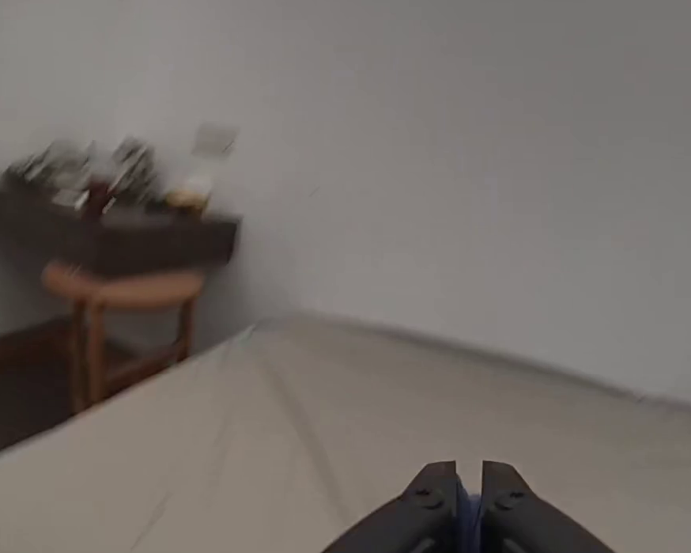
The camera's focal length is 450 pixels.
3D dist the spot at pixel (321, 157) to the spot at pixel (533, 508) = 147.6 cm
camera-to-spot at pixel (494, 448) distance = 84.7 cm
distance from camera to the spot at pixel (313, 236) = 152.3 cm
depth excess of the spot at pixel (330, 422) over the spot at pixel (533, 508) = 80.0 cm
the spot at pixel (623, 259) camera range = 119.1 cm
depth reading for the spot at pixel (321, 157) = 148.0 cm
